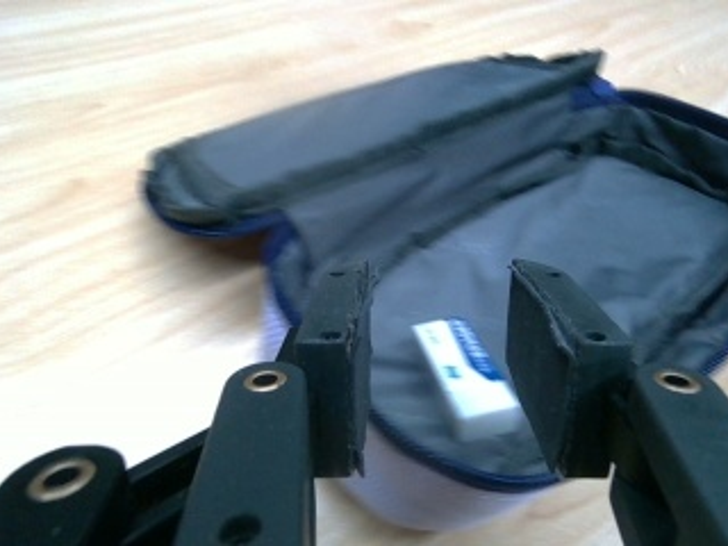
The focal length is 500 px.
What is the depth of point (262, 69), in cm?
30.5
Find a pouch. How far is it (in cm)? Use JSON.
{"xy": [467, 164], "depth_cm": 21.6}
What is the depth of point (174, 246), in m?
0.21
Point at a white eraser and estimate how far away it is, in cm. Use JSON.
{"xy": [476, 392], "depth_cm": 14.8}
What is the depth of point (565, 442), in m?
0.08
